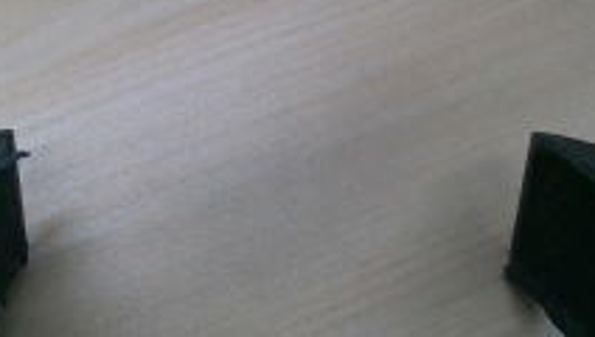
The photo places the surface at (447, 169) at a depth of 4.5 inches.
The estimated distance from the surface at (321, 23) to the surface at (324, 183) is 1.4 inches.
From the lens, the surface at (324, 183) is about 4.4 inches away.
The range from the camera to the surface at (520, 271) is 4.0 inches.
A straight line from the surface at (447, 169) to the surface at (397, 49) would be 1.1 inches long.
Out of the surface at (321, 23) and the surface at (214, 271), the one further from the camera is the surface at (321, 23).
